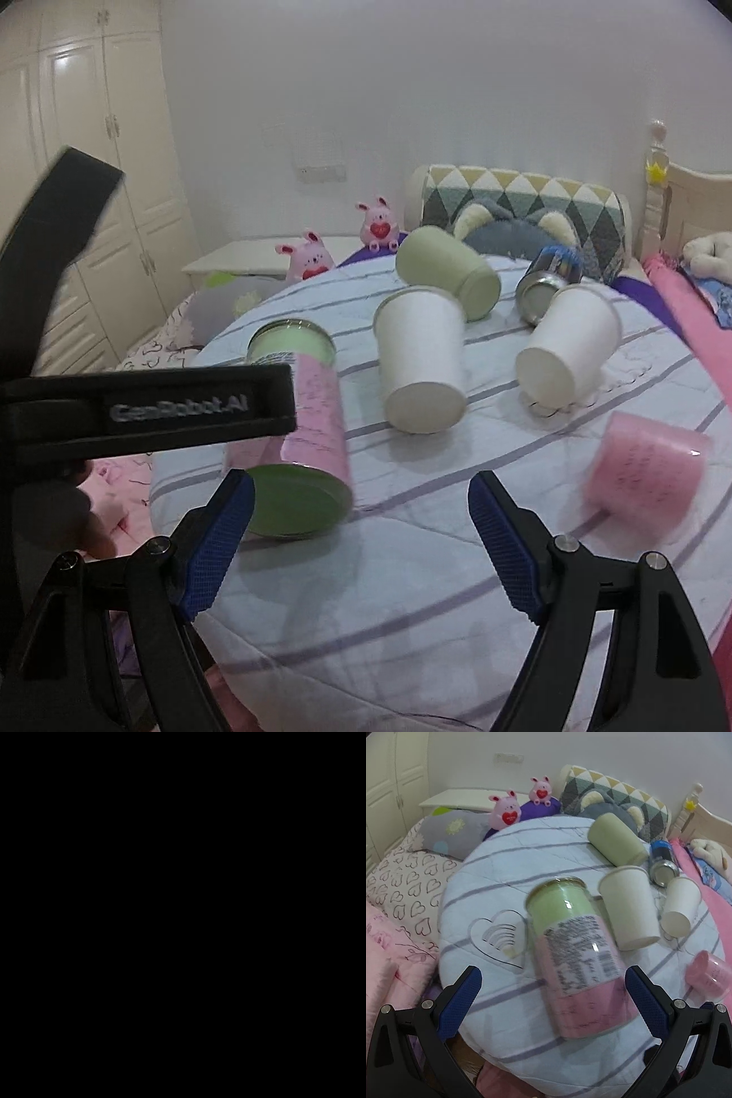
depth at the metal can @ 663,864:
0.262m
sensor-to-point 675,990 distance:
0.173m
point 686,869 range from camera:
0.728m
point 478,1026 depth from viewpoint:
0.123m
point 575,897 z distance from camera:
0.144m
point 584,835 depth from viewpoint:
0.338m
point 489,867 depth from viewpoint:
0.232m
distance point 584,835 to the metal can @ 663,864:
0.174m
